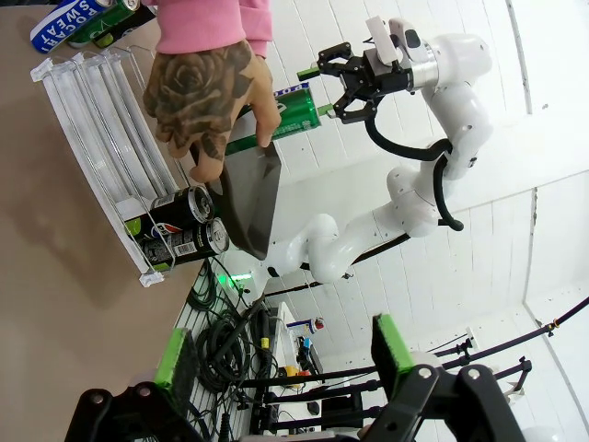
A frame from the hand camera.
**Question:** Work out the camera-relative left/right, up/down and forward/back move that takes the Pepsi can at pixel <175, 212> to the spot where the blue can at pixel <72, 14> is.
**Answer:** 5.0 in to the left, then 10.2 in up, then 5.3 in back.

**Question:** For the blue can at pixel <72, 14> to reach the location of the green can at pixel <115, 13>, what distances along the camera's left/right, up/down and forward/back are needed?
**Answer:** 1.0 in to the right, then 1.5 in up, then 2.8 in forward.

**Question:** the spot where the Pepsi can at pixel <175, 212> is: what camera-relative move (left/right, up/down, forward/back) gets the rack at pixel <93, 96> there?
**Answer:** 6.3 in to the right, then 7.5 in down, then 0.2 in back.

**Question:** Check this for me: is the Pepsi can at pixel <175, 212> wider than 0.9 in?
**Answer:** Yes.

